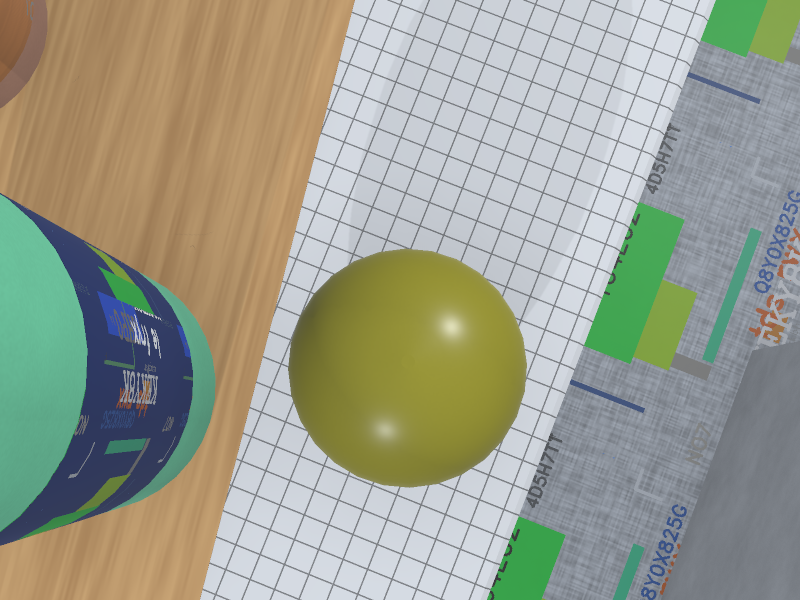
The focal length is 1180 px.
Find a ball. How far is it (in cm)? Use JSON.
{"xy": [407, 368], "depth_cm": 30.0}
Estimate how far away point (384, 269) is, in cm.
31.5
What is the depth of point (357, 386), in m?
0.303
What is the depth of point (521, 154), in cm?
37.3
